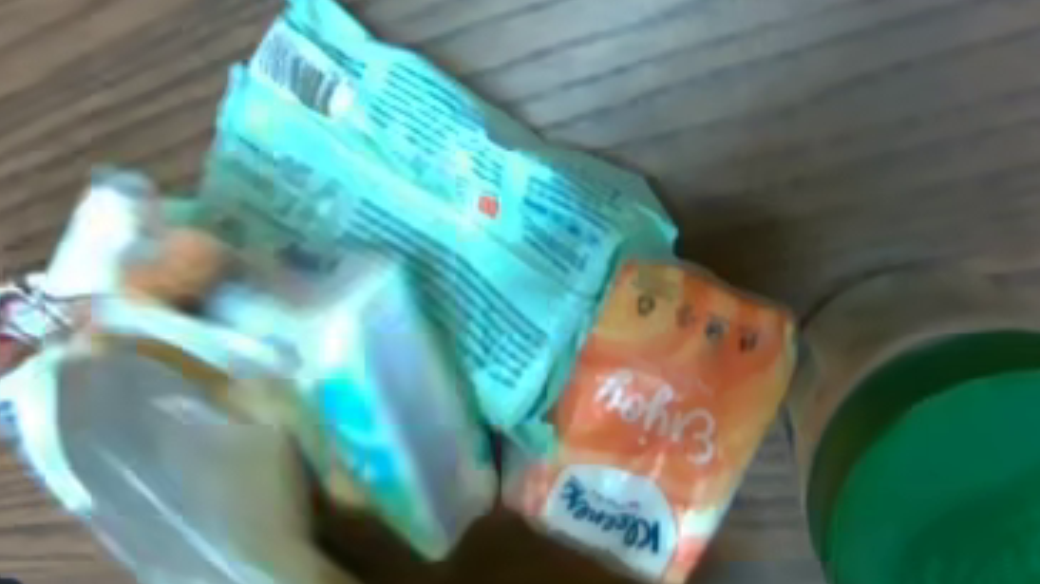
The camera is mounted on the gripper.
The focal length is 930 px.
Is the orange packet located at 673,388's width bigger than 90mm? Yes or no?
no
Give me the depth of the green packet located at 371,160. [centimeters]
22.8cm
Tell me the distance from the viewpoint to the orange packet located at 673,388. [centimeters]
21.6cm
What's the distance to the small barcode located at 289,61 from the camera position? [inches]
9.0in
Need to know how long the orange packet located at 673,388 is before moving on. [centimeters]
7.4cm
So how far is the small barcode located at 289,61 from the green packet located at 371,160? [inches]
1.3in
